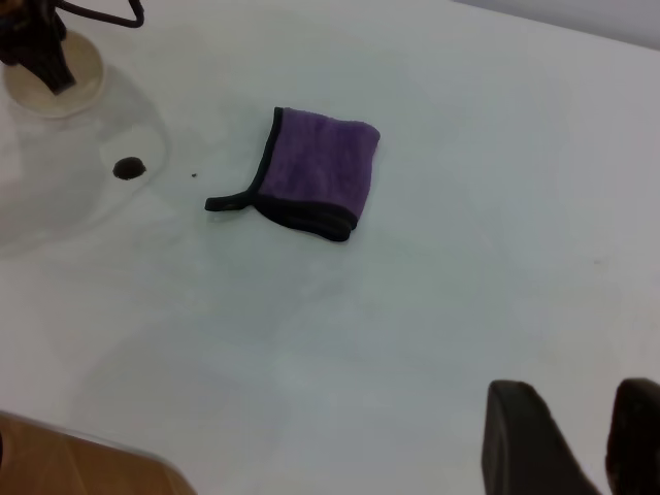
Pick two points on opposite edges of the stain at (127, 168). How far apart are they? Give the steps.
Actual size ~ 2.8 cm
Endpoints: (114, 175), (142, 161)
Apparent size = sqrt((142 - 114)**2 + (175 - 161)**2) = 31 px
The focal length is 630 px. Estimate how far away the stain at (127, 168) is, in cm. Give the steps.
Depth = focal length * actual size / apparent size = 630 * 2.8 / 31 = 56.9 cm
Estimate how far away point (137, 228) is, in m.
0.543
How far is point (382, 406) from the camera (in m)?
0.475
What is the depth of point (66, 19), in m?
0.671
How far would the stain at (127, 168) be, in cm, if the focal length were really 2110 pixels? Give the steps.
Depth = focal length * actual size / apparent size = 2110 * 2.8 / 31 = 190.6 cm
